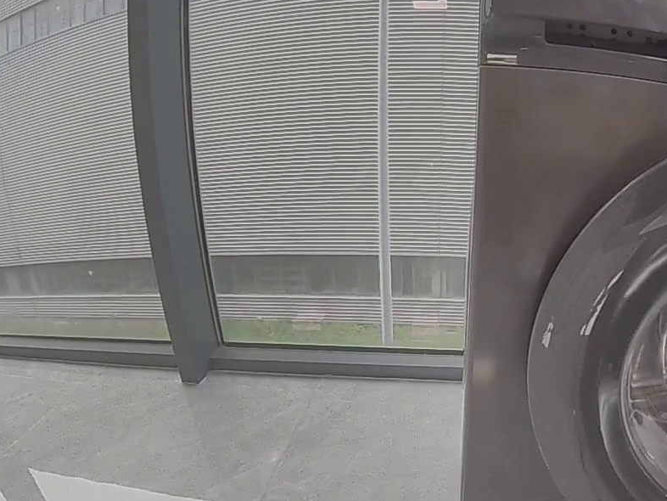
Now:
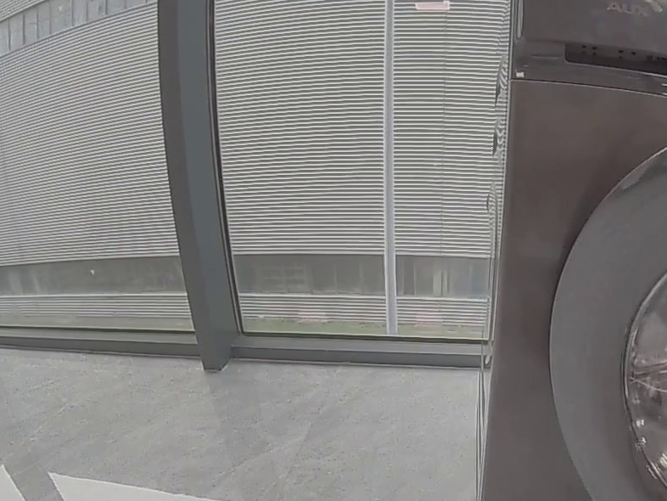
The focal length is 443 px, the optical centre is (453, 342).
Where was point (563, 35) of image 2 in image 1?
[542, 10]
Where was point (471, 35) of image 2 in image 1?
[469, 31]
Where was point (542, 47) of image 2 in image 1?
[518, 25]
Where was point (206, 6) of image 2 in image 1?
[180, 2]
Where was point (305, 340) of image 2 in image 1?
[288, 350]
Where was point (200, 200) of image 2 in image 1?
[175, 206]
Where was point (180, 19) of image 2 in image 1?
[151, 17]
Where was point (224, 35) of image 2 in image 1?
[199, 32]
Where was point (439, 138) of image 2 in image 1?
[424, 138]
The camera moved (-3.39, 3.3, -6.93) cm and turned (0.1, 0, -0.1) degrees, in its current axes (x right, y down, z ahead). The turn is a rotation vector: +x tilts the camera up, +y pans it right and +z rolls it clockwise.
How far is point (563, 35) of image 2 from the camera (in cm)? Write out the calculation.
Match in image 1: (542, 10)
Lens distortion: too large to triangulate
Estimated depth ≈ 36.2 cm
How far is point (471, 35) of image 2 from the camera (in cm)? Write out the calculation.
Match in image 1: (469, 31)
Lens distortion: too large to triangulate
Estimated depth ≈ 98.3 cm
